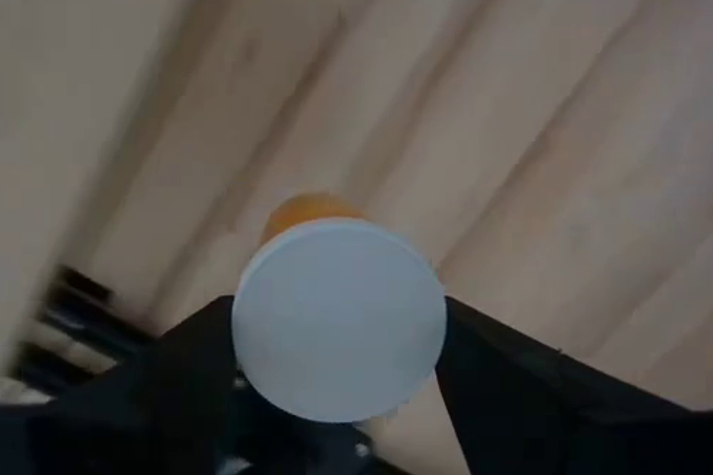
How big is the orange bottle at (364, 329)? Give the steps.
True size ≈ 4.5 cm
Opposite edges: (244, 271), (435, 364)
Size in the image = √((435 − 244)² + (364 − 271)²) = 212 px
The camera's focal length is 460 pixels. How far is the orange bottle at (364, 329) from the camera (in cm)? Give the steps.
Distance = focal length × true size / size in the image = 460 × 4.5 / 212 = 9.8 cm
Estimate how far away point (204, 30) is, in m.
0.282
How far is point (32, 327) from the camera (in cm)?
33.2
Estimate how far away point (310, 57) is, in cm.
28.6
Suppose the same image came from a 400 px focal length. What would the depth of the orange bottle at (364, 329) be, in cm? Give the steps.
Distance = focal length × true size / size in the image = 400 × 4.5 / 212 = 8.5 cm
